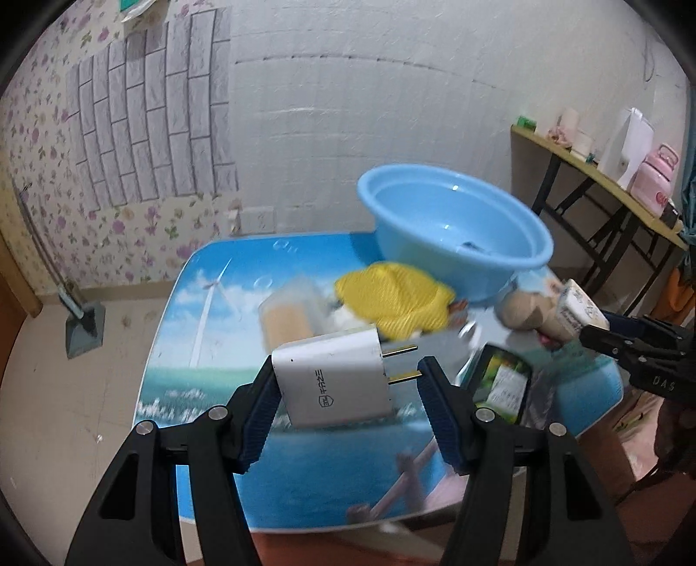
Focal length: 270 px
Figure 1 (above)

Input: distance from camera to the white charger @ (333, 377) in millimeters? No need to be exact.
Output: 100 mm
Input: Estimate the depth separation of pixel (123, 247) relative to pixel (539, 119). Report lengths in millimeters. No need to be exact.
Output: 138 mm
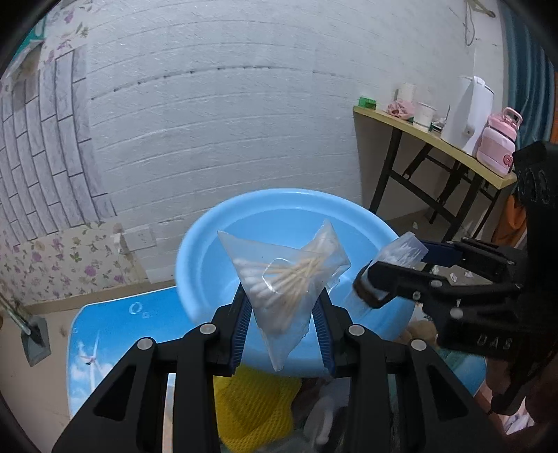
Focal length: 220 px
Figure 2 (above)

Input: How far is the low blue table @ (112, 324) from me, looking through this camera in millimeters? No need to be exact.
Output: 211 mm
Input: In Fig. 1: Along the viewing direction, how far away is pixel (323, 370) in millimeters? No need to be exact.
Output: 100 mm
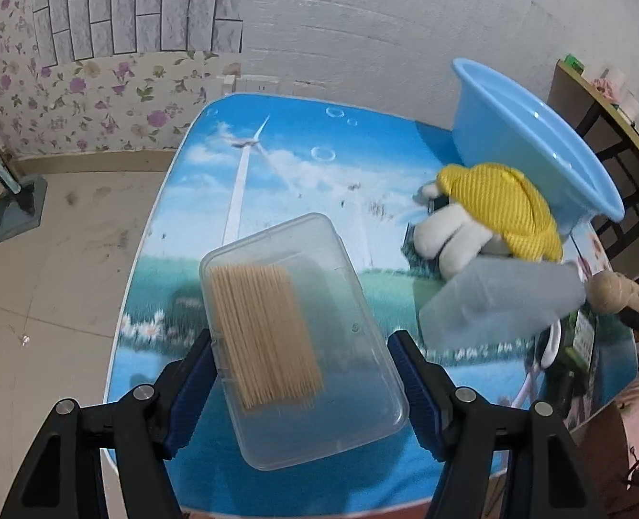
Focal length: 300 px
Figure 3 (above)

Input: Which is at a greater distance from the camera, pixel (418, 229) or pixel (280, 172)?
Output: Pixel (280, 172)
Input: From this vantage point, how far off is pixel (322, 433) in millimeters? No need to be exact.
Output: 82 mm
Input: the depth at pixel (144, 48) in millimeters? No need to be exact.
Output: 509 mm
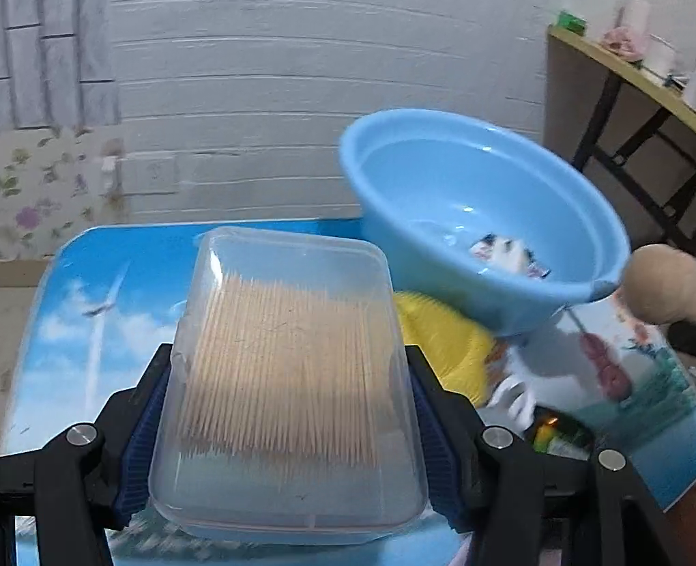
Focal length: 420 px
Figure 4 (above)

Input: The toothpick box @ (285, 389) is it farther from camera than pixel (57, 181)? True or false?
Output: False
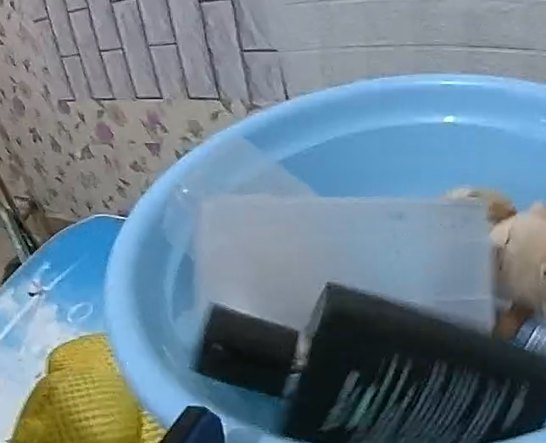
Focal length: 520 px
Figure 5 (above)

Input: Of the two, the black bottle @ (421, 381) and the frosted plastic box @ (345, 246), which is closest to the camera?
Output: The black bottle
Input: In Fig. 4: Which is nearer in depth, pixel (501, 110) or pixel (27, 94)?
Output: Pixel (27, 94)
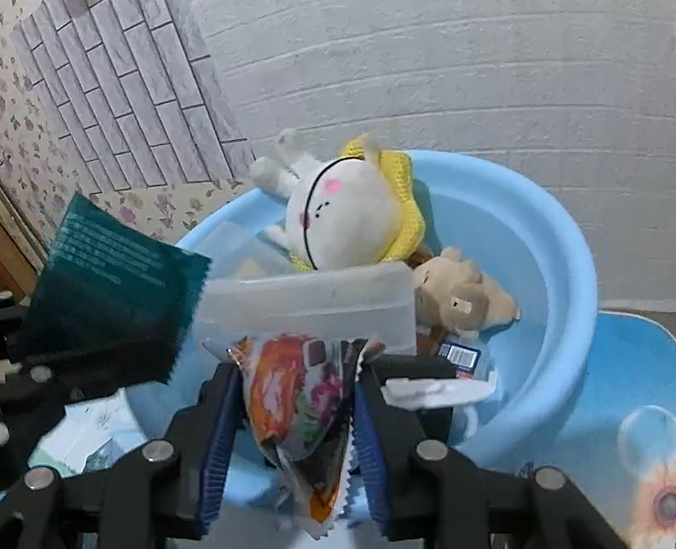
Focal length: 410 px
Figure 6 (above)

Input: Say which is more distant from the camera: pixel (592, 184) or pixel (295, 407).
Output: Pixel (592, 184)
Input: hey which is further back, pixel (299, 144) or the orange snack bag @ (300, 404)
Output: Pixel (299, 144)
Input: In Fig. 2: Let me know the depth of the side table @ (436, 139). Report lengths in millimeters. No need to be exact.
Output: 419 mm
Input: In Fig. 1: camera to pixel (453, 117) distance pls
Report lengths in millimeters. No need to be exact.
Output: 639 mm
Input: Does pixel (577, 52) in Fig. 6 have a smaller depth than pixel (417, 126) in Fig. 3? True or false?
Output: False
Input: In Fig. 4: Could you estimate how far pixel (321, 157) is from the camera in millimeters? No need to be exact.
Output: 842 mm
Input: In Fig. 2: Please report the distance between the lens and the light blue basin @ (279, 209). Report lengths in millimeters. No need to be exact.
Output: 313 mm
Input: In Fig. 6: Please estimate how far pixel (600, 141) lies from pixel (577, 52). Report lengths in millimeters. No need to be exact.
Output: 155 mm
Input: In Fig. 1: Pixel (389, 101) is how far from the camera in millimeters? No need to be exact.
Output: 600 mm
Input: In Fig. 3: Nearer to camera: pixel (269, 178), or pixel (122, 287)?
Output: Pixel (269, 178)
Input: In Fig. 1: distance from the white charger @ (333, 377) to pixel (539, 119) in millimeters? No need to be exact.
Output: 1077 mm
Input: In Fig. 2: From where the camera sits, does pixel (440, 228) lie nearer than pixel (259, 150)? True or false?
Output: False
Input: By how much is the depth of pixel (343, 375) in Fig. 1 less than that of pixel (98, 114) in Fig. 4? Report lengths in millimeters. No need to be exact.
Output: 526 mm
